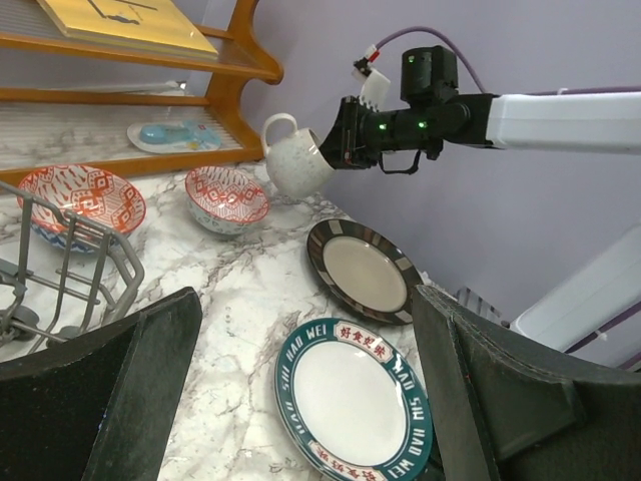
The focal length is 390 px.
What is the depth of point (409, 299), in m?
0.64
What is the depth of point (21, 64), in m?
0.55
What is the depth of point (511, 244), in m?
0.71
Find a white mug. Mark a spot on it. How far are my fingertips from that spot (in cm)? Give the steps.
Where the fingertips would meet: pixel (305, 294), depth ≈ 14.9 cm
White mug: pixel (298, 169), depth ≈ 57.1 cm
Ahead = object depth - fingertip depth = 57.1 - 14.9 = 42.2 cm
Right of the fingertips ≈ -2.9 cm
Down from the fingertips ≈ -12.9 cm
Distance = √(ahead² + right² + down²) = √(42.2² + (-2.9)² + (-12.9)²) = 44.2 cm
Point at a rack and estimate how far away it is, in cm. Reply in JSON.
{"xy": [27, 29], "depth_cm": 41.9}
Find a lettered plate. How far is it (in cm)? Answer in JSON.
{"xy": [353, 405], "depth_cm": 44.6}
